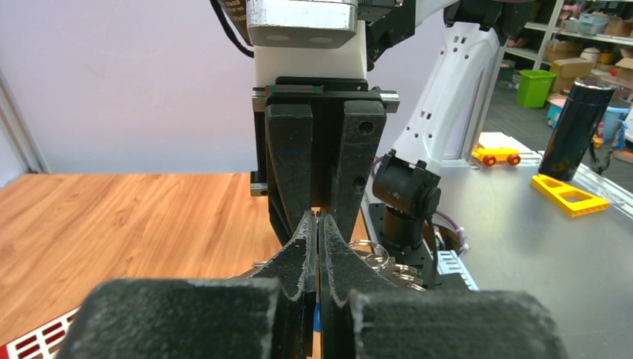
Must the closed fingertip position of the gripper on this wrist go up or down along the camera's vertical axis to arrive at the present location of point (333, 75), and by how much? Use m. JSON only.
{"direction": "up", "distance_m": 0.073}

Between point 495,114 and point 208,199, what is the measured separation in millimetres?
3556

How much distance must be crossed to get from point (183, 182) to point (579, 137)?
2.720 ft

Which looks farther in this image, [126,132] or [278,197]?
[126,132]

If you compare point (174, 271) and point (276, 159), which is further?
point (174, 271)

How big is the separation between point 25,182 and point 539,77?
13.911 ft

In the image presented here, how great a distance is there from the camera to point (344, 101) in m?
0.161

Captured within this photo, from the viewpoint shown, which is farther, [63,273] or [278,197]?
[63,273]

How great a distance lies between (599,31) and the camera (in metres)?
3.394

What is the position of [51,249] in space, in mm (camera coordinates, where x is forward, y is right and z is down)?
(493, -418, 103)

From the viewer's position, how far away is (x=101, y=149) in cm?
73.9

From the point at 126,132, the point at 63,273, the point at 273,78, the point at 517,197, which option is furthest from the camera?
the point at 126,132

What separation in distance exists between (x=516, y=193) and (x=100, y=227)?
79.1 cm

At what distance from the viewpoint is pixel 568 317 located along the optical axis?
1.350 ft

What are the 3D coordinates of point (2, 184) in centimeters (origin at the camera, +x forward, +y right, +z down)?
(66.2, -66.2, 0.4)

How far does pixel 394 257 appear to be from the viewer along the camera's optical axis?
1.598ft

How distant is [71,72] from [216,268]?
0.532 metres

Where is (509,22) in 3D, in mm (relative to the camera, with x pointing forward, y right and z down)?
(392, 230, -196)

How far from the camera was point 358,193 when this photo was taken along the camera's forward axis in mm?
180

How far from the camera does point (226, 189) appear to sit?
0.652m

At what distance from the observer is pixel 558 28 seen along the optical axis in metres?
3.634

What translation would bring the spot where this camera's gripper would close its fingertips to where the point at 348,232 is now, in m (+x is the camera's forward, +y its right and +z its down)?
(0.034, 0.016, 0.011)

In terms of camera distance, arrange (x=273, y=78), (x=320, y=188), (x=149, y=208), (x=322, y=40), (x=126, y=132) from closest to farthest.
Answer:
(x=322, y=40)
(x=273, y=78)
(x=320, y=188)
(x=149, y=208)
(x=126, y=132)

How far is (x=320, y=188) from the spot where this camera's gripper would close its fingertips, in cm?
4.3

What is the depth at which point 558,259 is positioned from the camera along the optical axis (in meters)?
0.502

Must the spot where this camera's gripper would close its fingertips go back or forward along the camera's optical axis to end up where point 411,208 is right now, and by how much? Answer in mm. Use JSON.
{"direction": "forward", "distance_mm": 290}

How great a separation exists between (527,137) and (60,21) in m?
3.271
